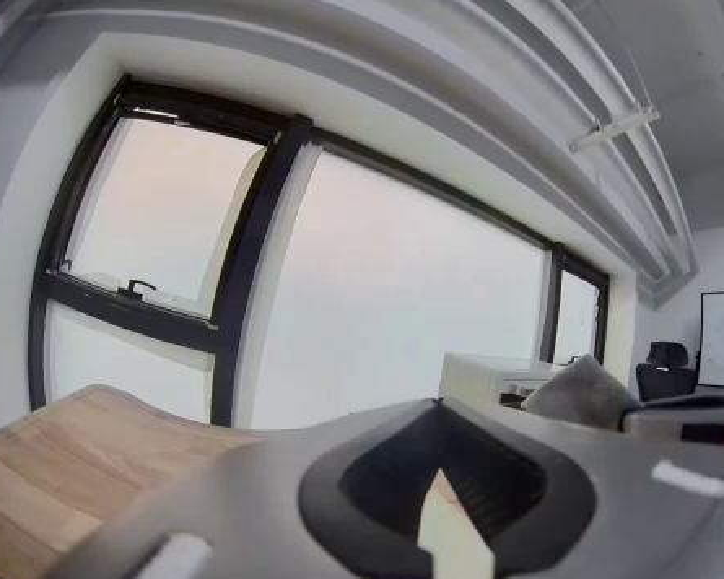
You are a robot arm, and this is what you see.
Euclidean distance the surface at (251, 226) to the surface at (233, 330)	14 inches
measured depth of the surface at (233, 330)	32 inches
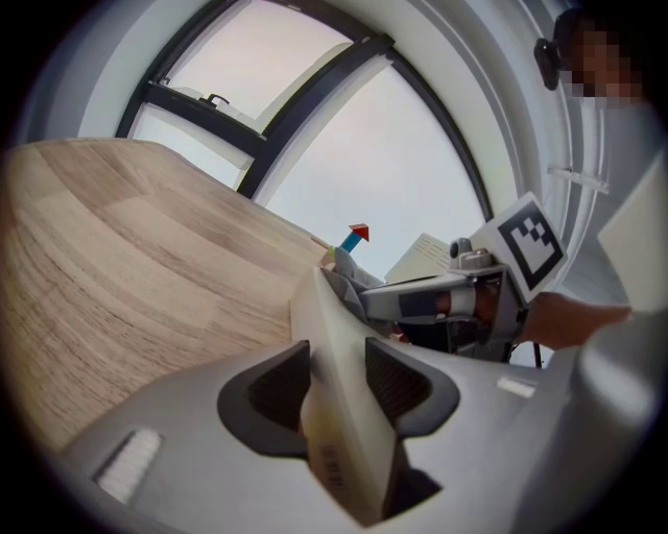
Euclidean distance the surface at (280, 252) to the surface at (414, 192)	37 inches
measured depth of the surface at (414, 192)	34 inches
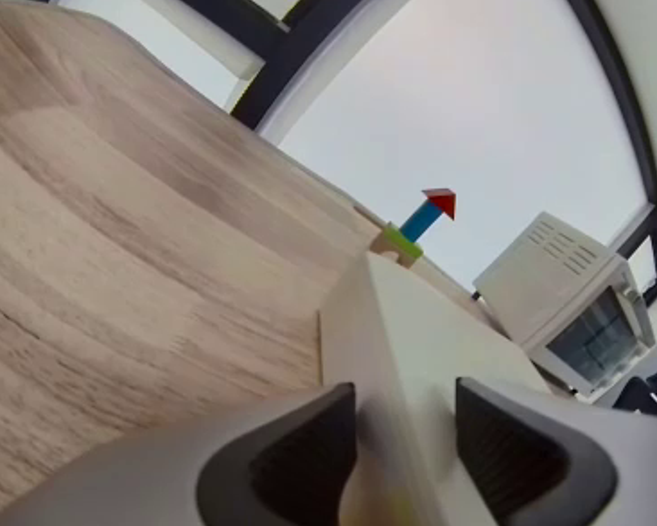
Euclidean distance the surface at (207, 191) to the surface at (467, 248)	38 inches
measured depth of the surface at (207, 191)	9 inches
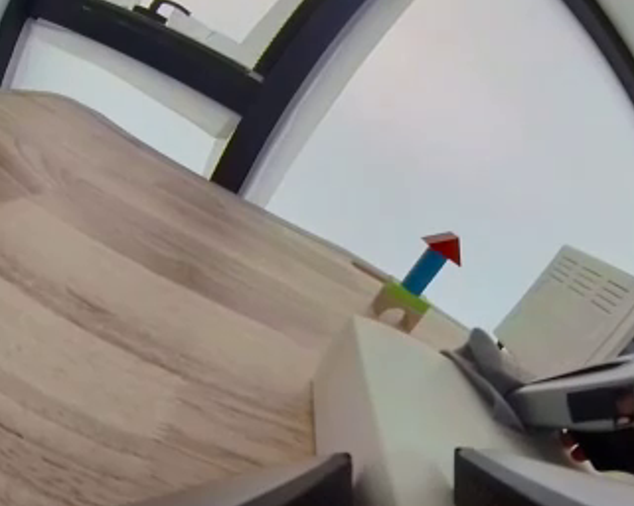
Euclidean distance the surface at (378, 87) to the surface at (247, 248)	25 inches
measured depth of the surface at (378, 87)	30 inches
